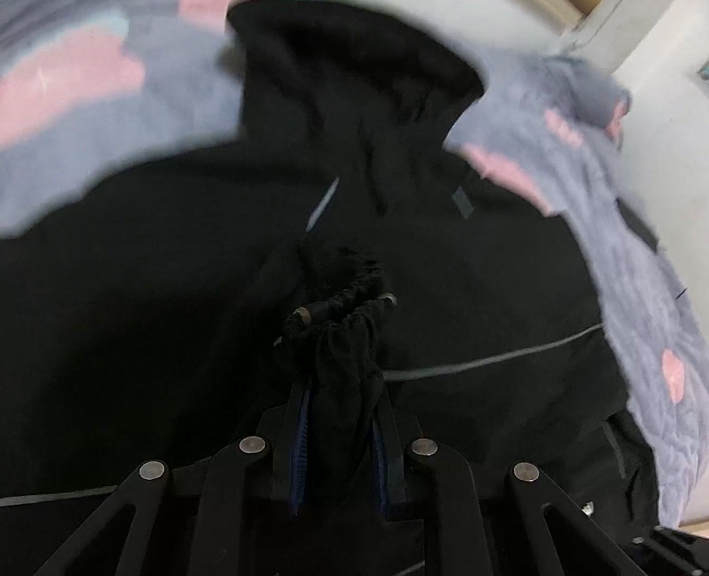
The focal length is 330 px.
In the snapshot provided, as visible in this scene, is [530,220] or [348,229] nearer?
[348,229]

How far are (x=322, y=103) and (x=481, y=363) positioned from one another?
22.7 cm

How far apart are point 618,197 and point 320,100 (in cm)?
71.4

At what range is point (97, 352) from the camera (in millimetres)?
129

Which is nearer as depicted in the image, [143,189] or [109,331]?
[109,331]

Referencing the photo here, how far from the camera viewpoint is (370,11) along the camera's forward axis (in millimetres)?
246

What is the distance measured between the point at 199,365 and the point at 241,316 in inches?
1.32

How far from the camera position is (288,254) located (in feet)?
0.609

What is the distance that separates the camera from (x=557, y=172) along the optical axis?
0.458 m

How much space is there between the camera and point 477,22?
0.566m

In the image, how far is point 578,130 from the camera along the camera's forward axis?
0.608 meters

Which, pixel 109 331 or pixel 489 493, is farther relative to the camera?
pixel 109 331

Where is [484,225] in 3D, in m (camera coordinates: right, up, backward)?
(0.113, 0.054, -0.269)

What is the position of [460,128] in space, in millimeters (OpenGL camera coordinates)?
(141, 209, -384)

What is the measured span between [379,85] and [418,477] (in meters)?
0.356

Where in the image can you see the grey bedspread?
(53, 131)

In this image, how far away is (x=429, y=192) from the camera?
253 mm

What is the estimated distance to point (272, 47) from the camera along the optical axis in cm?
22.3
